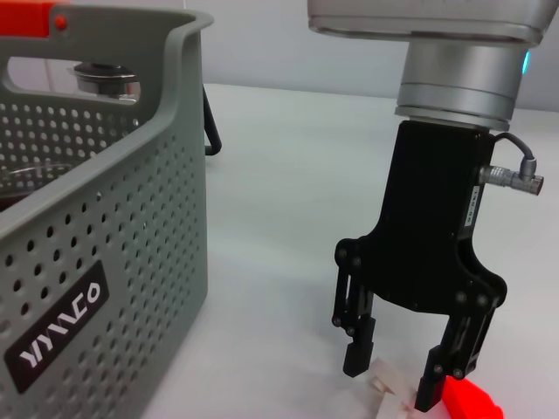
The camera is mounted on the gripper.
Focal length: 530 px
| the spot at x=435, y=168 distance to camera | 24.0 centimeters. |
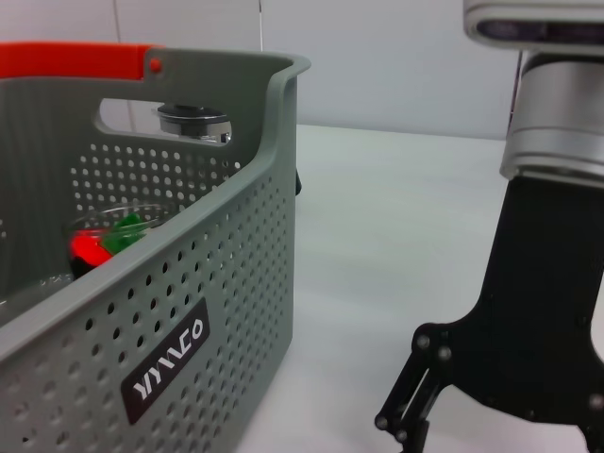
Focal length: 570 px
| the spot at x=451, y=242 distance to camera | 53.0 centimeters. |
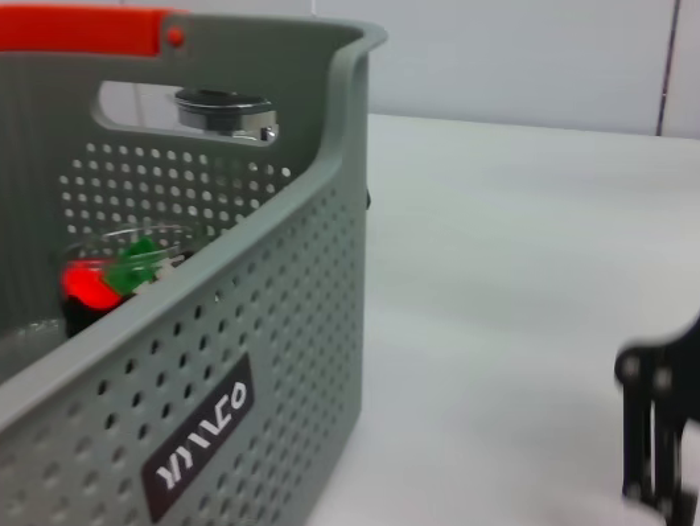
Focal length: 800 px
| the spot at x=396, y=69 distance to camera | 89.0 centimeters. |
